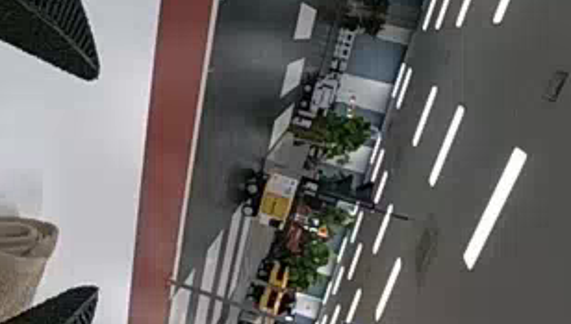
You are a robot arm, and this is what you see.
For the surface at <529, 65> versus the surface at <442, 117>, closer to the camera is the surface at <529, 65>.
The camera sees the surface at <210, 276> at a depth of 5.0m.
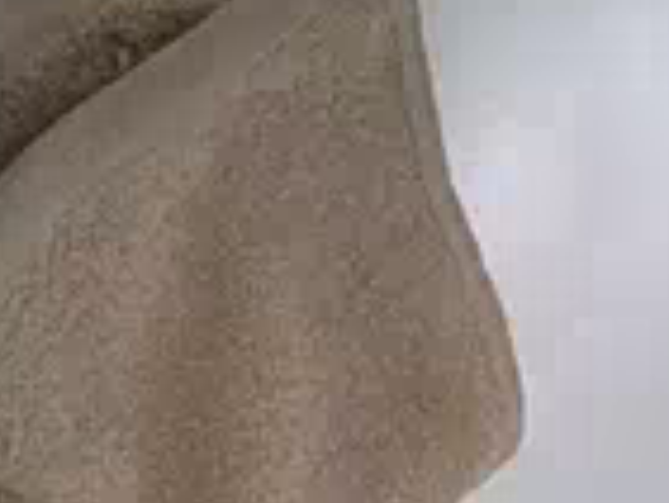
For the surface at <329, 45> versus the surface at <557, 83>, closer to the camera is the surface at <329, 45>.
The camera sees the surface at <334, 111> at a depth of 0.3m.
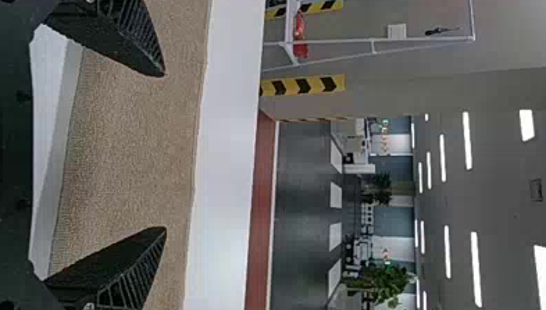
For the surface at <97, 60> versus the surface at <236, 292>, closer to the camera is the surface at <97, 60>.
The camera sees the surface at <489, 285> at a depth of 4.6m.
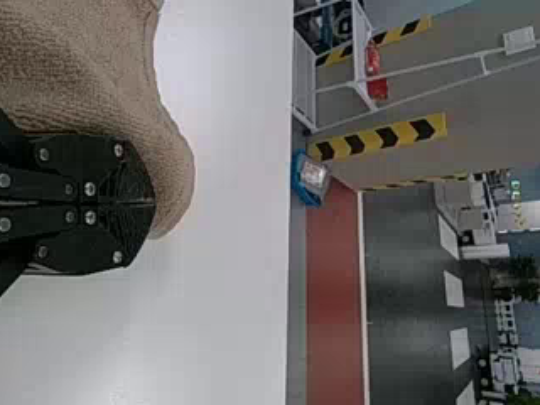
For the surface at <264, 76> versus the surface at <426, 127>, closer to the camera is the surface at <264, 76>.
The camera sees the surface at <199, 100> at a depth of 0.3m.
